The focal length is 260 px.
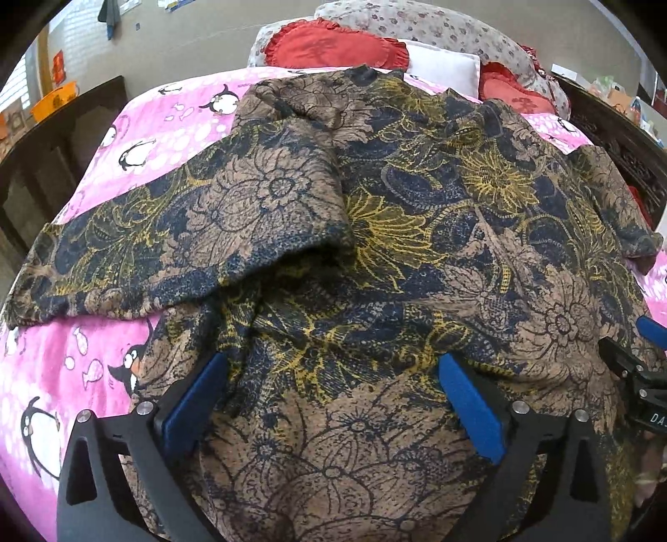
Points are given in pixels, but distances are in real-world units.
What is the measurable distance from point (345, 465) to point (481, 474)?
2.30 inches

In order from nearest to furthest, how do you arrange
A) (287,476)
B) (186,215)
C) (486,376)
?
1. (287,476)
2. (486,376)
3. (186,215)

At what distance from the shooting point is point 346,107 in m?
0.219

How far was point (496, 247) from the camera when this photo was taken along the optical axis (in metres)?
0.136

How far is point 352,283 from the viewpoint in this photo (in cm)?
12.8

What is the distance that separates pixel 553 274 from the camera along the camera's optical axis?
0.132 metres

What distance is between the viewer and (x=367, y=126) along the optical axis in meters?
0.211

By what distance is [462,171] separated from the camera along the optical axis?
7.39 inches

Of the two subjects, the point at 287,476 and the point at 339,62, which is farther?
the point at 339,62

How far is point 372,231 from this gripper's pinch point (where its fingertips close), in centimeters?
7.0

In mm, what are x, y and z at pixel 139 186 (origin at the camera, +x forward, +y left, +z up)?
(164, 168, 81)

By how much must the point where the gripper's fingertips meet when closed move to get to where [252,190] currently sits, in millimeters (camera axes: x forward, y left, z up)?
(1, 44, 84)

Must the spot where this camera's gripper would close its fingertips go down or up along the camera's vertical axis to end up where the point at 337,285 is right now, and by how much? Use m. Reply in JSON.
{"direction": "up", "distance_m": 0.032}

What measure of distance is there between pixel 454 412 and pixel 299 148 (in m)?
0.167

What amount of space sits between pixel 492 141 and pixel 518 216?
0.101 metres

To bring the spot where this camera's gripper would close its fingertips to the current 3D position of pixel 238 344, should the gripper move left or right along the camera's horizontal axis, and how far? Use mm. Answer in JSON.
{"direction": "left", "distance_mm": 41}

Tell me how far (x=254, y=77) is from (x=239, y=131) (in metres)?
0.127

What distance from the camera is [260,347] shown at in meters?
0.106

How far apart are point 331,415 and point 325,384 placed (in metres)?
0.013

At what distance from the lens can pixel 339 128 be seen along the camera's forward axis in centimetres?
21.4

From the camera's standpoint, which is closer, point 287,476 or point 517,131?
point 287,476

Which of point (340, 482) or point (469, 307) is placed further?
point (469, 307)

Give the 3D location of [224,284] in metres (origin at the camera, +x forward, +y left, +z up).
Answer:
(0.106, 0.048, -0.002)

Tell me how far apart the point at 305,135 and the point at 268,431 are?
175 mm

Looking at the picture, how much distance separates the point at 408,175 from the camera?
183 millimetres

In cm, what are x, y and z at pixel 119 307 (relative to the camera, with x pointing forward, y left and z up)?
(11.0, 12.4, -1.6)

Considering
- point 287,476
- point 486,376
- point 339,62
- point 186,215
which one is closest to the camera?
point 287,476
